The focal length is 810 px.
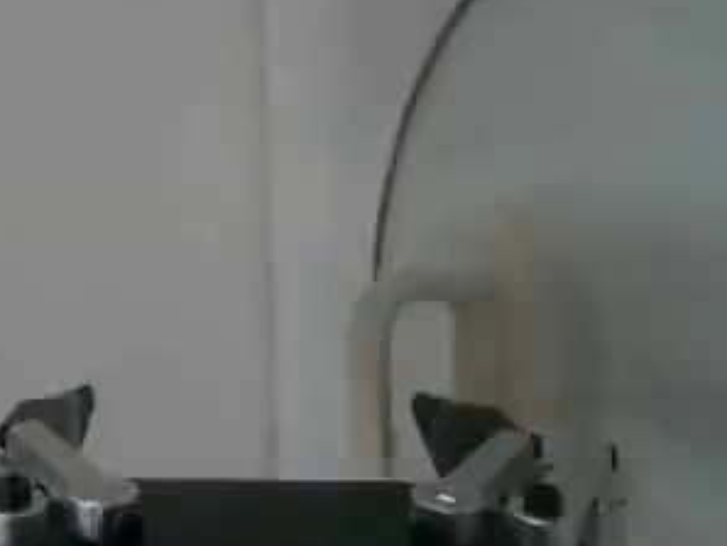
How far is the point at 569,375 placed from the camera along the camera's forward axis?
10.46 inches

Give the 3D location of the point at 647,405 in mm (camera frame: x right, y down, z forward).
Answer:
(74, 35, 237)

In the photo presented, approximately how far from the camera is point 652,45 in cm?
22.1

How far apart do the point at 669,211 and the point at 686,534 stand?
0.274 ft

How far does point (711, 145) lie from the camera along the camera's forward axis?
20.8 cm

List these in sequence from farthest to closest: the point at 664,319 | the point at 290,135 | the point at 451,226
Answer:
the point at 290,135 → the point at 451,226 → the point at 664,319

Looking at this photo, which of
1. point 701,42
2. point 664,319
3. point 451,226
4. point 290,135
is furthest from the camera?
point 290,135

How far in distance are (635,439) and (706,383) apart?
1.30 inches

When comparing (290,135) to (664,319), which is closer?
(664,319)

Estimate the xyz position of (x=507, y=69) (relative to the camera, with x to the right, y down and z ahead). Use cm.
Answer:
(4.7, -6.8, 27.7)

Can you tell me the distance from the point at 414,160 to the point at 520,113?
80 millimetres

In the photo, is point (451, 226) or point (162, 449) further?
point (162, 449)

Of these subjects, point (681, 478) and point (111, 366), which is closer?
point (681, 478)

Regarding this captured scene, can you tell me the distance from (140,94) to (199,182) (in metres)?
0.073

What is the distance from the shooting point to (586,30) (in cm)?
24.1

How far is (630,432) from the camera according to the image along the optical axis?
244mm

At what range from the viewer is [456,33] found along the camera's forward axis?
30.7 centimetres

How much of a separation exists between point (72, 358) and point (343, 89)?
0.850 feet

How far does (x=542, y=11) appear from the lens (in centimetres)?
25.8

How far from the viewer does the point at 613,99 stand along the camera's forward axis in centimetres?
23.5

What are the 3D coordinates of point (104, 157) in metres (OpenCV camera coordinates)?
(-0.174, -0.077, 0.519)

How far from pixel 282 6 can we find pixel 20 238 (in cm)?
22.9

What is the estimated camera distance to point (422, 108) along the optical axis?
1.103ft
